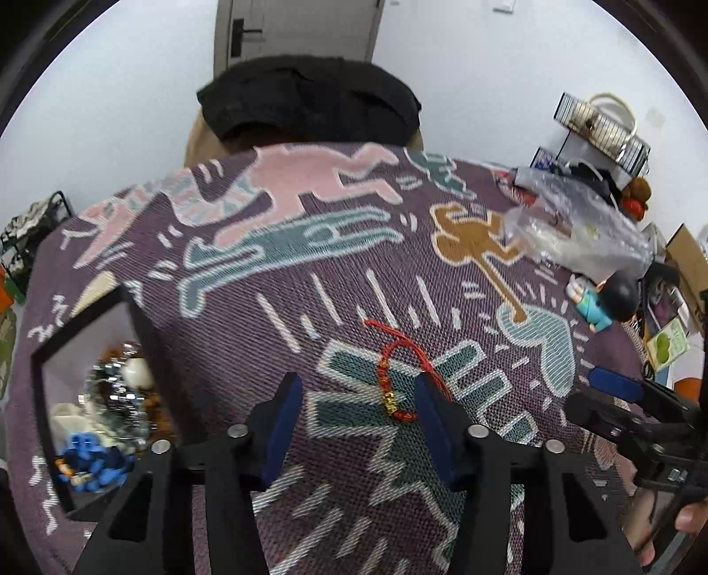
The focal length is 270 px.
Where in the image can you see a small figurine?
(606, 301)

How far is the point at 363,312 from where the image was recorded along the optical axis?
0.703 feet

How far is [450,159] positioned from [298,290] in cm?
38.2

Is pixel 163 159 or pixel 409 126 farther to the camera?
pixel 163 159

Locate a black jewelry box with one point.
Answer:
(95, 398)

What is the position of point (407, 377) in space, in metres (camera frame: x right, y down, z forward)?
(0.036, 0.049, 0.187)

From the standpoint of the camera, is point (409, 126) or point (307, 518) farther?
point (409, 126)

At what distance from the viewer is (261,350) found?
0.595ft

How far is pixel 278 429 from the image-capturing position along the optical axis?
82mm

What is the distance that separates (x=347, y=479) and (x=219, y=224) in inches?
10.32

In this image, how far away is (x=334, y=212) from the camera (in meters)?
0.287

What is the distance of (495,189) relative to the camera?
415 mm

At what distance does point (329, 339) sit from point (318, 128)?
46.4 cm

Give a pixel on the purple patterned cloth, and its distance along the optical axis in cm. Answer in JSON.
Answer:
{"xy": [336, 283], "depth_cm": 22.7}

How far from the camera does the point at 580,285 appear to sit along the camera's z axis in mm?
276

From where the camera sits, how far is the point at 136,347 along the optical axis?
0.454 ft

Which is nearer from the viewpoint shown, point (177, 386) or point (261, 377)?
point (177, 386)

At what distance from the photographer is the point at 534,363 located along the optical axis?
0.210 meters

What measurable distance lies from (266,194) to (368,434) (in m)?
0.276

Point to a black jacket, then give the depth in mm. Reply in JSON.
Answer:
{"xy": [310, 102], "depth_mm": 425}

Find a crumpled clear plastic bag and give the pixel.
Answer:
(575, 230)

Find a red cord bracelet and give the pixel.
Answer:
[395, 374]

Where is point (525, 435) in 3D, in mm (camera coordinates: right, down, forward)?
(133, 100, 167)
